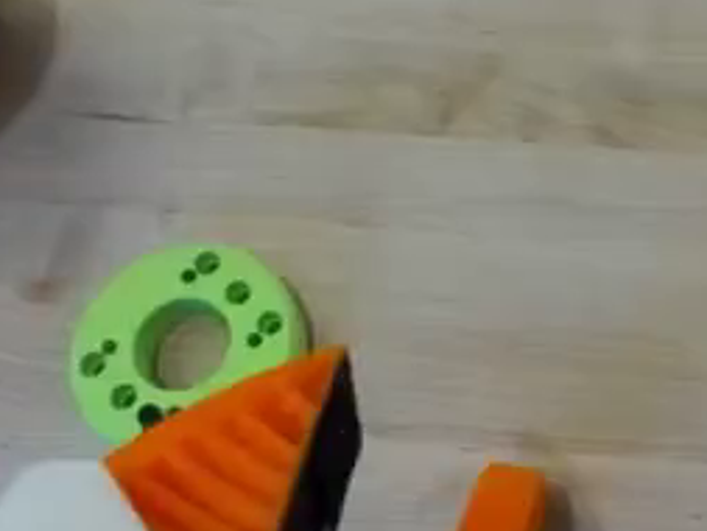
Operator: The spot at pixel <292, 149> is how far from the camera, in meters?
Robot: 0.470 meters or so.
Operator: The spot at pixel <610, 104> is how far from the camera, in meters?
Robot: 0.447 meters or so.
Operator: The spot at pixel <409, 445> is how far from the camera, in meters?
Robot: 0.409 meters or so.
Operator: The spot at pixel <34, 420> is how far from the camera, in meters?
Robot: 0.445 meters or so.
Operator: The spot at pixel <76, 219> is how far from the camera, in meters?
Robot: 0.477 meters or so.
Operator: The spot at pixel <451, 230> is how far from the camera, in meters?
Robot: 0.440 meters or so.
